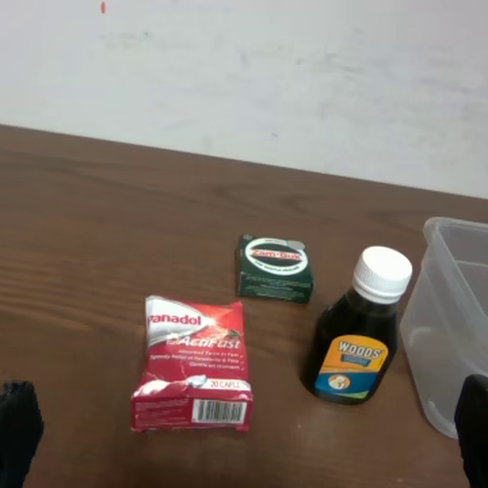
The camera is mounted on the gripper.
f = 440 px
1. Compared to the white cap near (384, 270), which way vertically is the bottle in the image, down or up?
Down
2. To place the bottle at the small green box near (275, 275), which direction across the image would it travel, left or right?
Left
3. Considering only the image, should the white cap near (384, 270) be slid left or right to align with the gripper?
Left
